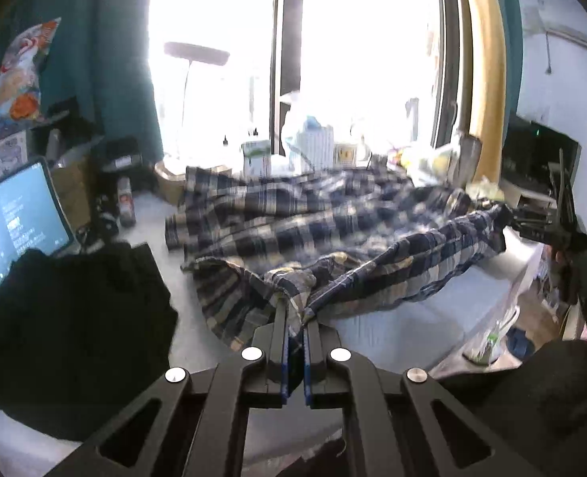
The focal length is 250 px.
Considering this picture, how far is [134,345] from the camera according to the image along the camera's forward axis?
16.6cm

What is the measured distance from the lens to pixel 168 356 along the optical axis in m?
0.18

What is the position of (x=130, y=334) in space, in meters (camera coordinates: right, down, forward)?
(-0.148, 0.086, 0.173)

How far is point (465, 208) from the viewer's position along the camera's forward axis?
300 millimetres

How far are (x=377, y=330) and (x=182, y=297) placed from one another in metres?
0.20

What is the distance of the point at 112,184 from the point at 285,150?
428 millimetres

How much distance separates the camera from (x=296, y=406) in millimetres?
154

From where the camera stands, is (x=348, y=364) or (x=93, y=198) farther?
(x=93, y=198)

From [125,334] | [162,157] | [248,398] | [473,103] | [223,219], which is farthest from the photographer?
[473,103]

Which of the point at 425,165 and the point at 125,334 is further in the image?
the point at 425,165

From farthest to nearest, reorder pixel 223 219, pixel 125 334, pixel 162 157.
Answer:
pixel 162 157, pixel 223 219, pixel 125 334

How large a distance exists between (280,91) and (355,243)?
0.51 m

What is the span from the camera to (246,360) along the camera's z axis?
0.07m

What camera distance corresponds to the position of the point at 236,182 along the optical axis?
462 millimetres

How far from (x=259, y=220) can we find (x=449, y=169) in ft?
1.68

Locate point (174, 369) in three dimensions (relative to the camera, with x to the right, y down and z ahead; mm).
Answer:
(-39, 42, 64)

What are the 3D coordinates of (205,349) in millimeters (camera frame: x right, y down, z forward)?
(-77, 97, 189)

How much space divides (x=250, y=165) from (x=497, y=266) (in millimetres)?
511

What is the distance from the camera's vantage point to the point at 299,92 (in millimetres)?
587

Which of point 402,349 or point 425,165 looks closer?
point 402,349

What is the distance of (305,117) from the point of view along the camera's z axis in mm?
523

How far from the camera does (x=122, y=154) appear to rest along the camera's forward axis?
1.253 feet

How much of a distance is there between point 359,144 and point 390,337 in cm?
57.9
